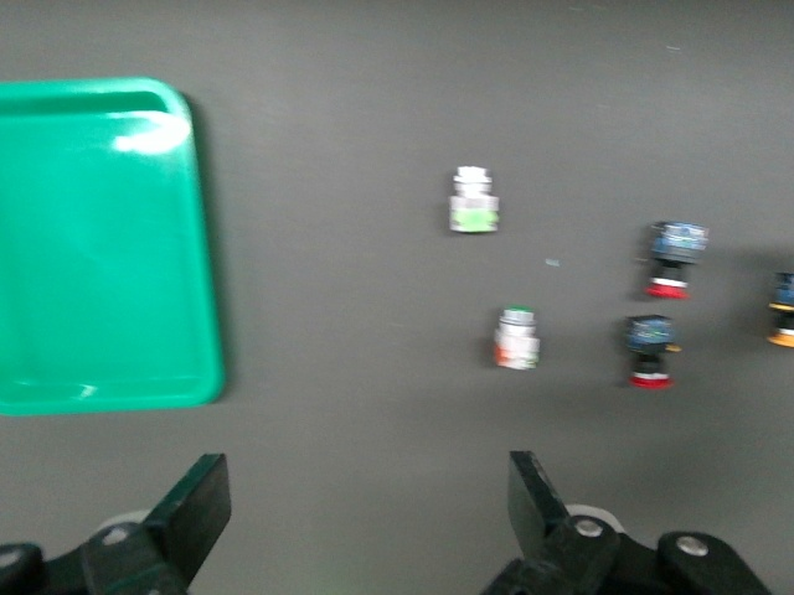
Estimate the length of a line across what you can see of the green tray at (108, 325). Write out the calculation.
Real size: about 33.6 cm
Edges: (98, 79), (112, 409)
Apparent size = sqrt((112 - 98)^2 + (409 - 79)^2) = 330 px
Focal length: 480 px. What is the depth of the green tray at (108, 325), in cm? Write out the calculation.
Depth = focal length * real size / apparent size = 480 * 33.6 / 330 = 48.9 cm
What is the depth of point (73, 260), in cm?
51.4
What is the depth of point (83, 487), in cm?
56.7
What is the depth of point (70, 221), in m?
0.505
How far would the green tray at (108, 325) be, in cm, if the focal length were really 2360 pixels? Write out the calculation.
Depth = focal length * real size / apparent size = 2360 * 33.6 / 330 = 240.3 cm
